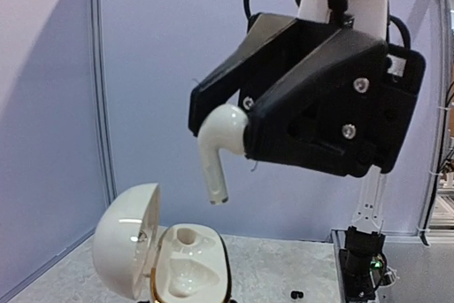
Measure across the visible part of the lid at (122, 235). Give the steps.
True size ≈ 1.8 cm
Endpoints: (96, 228), (152, 243)
Apparent size = sqrt((152 - 96)^2 + (243 - 228)^2) = 58 px
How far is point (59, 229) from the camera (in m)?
0.802
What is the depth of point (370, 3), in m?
0.116
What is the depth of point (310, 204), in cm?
81.0
